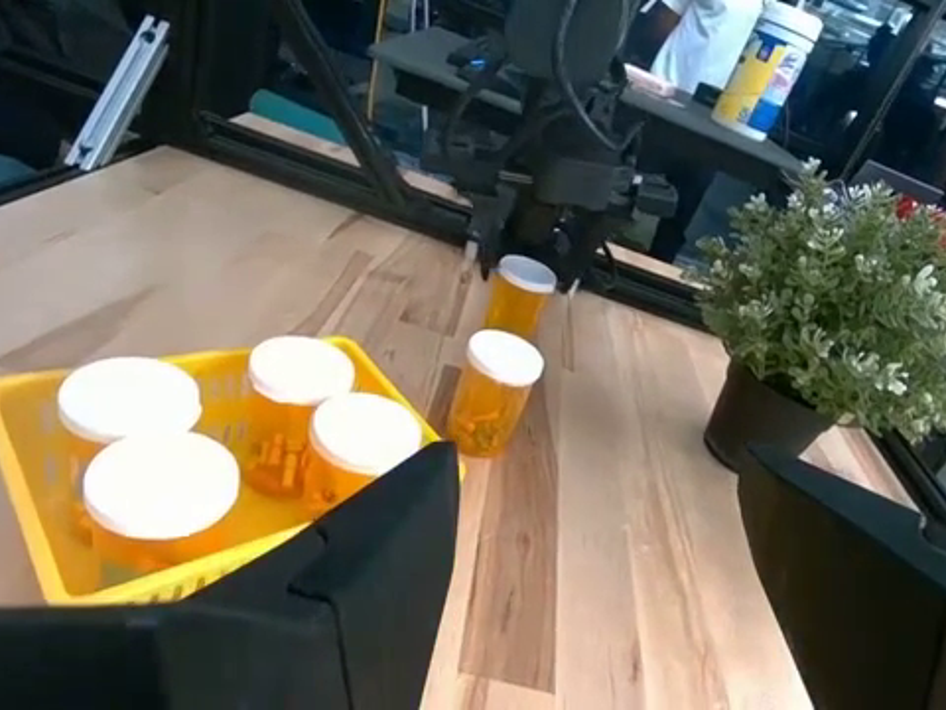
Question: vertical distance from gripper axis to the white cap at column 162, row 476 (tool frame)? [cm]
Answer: down: 5.6

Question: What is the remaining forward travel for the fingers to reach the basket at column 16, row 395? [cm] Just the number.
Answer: 11.9

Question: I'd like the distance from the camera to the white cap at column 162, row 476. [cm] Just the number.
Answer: 21.3

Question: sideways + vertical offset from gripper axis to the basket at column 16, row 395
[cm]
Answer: left: 20.8; down: 4.0

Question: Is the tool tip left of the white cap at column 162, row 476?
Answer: nope

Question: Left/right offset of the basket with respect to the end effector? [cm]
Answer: left: 20.8

